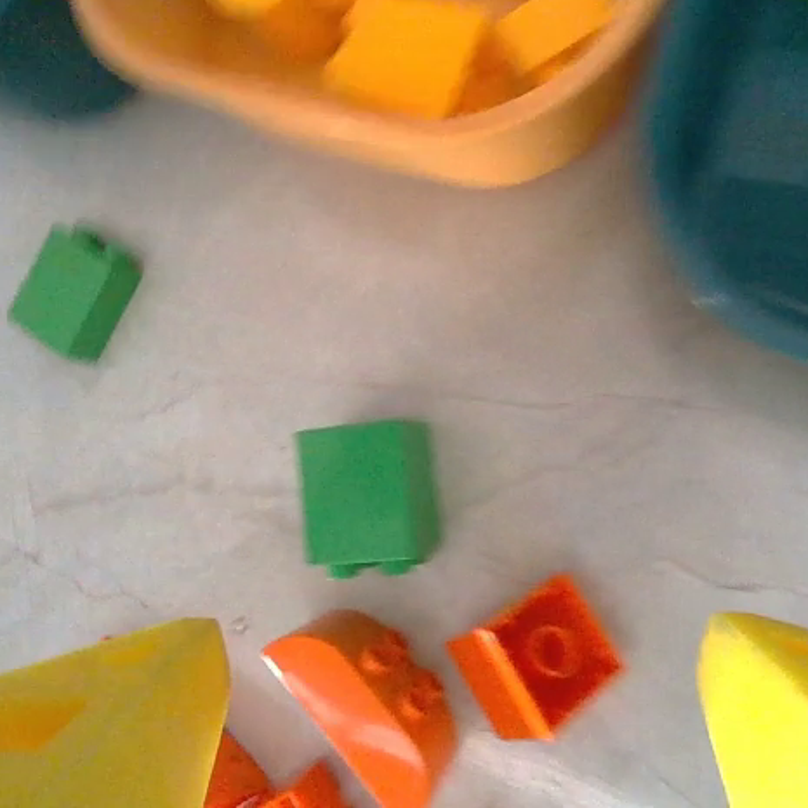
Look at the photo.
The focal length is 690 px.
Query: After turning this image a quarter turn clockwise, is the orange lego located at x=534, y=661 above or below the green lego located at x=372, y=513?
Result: below
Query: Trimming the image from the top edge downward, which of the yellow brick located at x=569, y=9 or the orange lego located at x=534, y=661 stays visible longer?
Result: the orange lego
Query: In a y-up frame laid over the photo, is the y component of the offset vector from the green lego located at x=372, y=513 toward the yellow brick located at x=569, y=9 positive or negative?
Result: positive
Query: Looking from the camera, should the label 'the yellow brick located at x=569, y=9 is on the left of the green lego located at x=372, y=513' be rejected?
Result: yes
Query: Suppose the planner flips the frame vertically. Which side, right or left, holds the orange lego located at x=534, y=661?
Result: right
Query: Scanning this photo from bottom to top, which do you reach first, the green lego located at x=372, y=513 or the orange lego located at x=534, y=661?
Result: the orange lego
